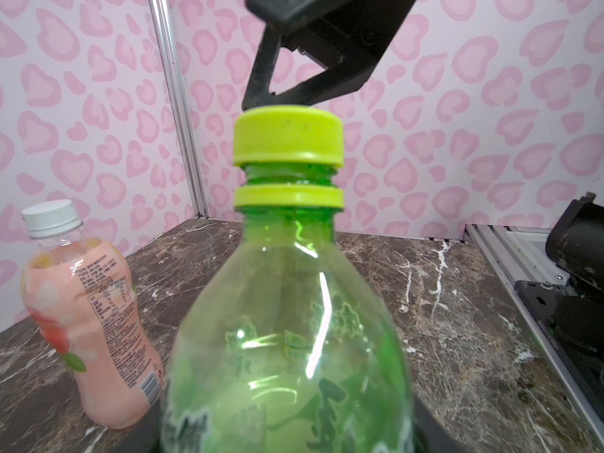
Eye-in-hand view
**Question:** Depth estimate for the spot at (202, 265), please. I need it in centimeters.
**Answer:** 49.8

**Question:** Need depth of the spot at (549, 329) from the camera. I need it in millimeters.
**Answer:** 322

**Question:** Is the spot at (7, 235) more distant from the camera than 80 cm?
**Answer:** No

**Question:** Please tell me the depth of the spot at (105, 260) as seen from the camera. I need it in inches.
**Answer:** 7.8

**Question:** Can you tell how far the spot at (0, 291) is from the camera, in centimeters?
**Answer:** 37.9

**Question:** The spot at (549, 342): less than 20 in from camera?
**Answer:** Yes

